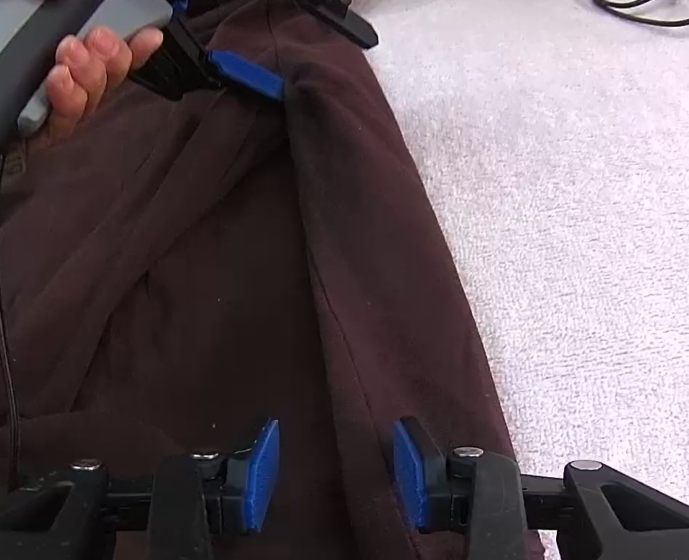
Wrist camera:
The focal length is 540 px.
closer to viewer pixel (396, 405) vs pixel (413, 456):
pixel (413, 456)
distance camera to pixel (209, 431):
7.6 inches
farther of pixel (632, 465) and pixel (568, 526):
pixel (632, 465)
